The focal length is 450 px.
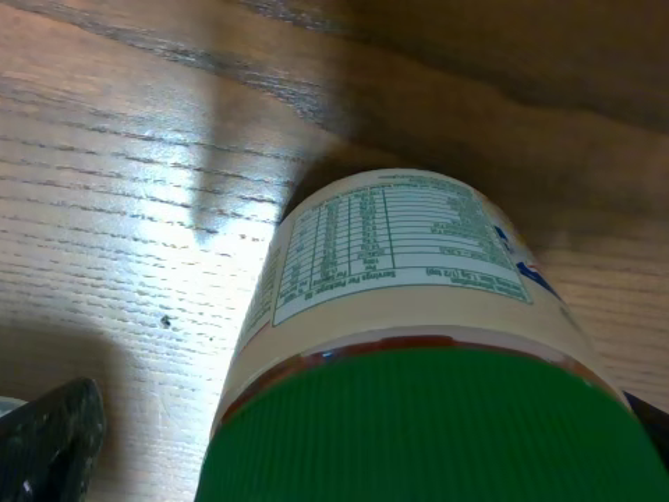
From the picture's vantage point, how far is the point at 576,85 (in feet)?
0.318

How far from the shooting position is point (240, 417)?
0.213 ft

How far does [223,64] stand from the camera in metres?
0.097

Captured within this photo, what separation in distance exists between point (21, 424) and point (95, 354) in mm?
77

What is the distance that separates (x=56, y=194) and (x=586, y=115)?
12.9 centimetres

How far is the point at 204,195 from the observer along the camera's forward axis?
0.113 metres

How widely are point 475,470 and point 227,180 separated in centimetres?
8.5

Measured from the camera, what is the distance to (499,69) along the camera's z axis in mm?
96

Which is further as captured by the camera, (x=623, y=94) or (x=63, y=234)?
(x=63, y=234)

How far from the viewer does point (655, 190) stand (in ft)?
0.356

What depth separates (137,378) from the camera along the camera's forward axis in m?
0.148

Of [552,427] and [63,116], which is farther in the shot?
[63,116]

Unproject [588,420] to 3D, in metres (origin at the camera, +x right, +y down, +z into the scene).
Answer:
(0.032, 0.021, 0.057)

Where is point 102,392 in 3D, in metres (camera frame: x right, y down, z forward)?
(-0.080, 0.049, 0.153)

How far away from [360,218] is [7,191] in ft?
0.308

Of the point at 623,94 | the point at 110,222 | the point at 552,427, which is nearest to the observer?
the point at 552,427

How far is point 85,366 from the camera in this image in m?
0.146

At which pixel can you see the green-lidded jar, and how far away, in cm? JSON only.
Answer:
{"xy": [397, 265], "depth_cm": 7.5}
